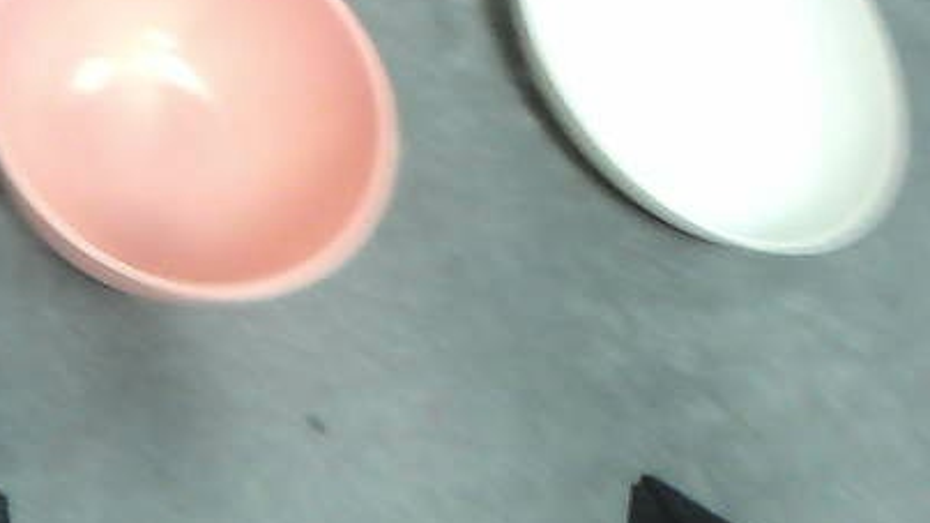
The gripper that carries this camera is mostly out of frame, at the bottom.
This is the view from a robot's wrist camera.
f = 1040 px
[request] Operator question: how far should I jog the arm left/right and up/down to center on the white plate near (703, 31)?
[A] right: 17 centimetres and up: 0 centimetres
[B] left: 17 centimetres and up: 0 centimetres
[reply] [A] right: 17 centimetres and up: 0 centimetres
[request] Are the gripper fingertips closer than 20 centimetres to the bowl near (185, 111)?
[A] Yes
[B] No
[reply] [B] No
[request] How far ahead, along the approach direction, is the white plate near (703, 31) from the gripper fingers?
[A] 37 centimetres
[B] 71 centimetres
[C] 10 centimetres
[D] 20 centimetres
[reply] [A] 37 centimetres
